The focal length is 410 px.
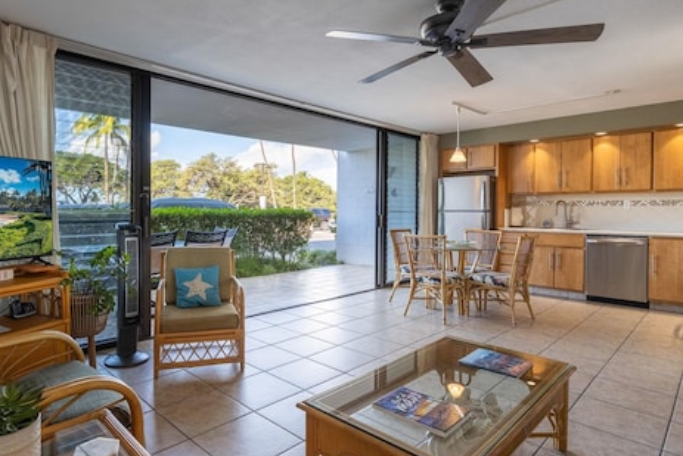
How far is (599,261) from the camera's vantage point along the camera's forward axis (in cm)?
542

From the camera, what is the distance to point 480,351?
234cm

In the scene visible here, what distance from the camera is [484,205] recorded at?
20.3 feet

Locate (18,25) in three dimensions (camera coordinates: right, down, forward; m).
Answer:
(-2.14, -1.34, 2.41)

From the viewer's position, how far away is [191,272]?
305 centimetres

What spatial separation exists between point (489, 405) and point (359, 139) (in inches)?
228

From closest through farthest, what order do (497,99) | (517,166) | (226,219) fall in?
1. (497,99)
2. (517,166)
3. (226,219)

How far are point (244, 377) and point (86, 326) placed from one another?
1116mm

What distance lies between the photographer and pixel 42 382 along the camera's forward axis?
1.61 metres

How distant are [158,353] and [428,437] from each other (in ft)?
6.32

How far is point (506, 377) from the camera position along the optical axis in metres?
2.03

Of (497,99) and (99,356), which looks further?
(497,99)

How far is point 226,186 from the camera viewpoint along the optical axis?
10409 millimetres

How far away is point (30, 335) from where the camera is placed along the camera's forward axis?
1800 millimetres

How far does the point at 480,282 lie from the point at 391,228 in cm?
191

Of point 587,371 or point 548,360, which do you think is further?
point 587,371

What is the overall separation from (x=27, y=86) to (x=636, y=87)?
5434 mm

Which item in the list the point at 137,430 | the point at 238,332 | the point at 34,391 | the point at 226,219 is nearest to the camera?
the point at 34,391

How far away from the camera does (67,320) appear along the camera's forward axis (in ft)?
7.38

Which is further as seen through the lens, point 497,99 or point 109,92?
point 497,99

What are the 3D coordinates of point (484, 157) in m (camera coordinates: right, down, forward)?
(2.08, -1.06, 6.39)

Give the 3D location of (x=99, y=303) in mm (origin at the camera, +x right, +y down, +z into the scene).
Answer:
(-1628, 505, 2558)

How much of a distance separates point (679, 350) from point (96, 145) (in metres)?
4.96
